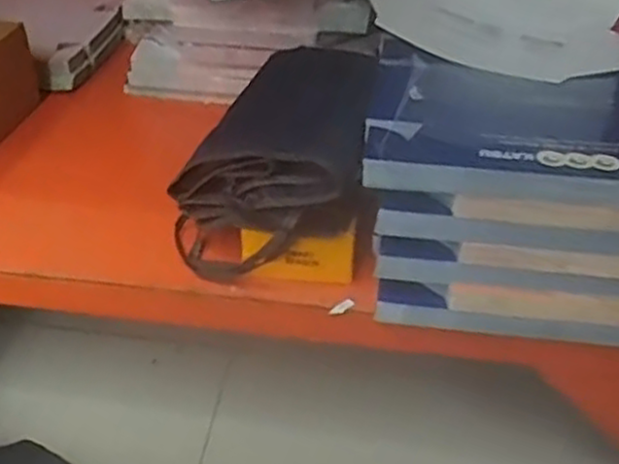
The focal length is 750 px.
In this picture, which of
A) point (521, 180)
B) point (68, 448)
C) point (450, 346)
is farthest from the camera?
point (68, 448)

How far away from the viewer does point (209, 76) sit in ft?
2.876

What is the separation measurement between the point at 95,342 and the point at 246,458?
0.733ft

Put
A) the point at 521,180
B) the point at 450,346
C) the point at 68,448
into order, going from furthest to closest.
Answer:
1. the point at 68,448
2. the point at 450,346
3. the point at 521,180

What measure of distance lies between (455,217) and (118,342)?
1.470 feet

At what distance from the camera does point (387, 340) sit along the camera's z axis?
2.050 ft

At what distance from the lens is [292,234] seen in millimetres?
584

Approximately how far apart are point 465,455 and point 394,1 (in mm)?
432

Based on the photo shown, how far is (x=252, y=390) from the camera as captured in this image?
2.496 ft

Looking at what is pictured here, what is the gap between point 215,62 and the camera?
867mm

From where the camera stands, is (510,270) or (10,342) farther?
(10,342)

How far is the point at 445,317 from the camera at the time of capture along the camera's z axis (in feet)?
1.938

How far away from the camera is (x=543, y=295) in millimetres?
572

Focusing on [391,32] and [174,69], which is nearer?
[391,32]

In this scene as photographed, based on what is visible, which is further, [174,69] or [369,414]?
[174,69]

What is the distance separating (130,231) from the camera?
2.201 ft

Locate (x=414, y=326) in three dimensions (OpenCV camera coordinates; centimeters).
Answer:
(8.2, 7.5, 60.3)

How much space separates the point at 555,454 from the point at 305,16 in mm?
507

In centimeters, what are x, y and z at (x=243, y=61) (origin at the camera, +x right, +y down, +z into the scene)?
(-7.7, -19.5, 86.3)

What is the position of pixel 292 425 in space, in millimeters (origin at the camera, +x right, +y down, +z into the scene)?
(-17, 196, 751)

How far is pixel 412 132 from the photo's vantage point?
55.6 centimetres

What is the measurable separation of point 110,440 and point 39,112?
376mm

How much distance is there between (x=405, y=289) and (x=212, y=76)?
0.415 metres
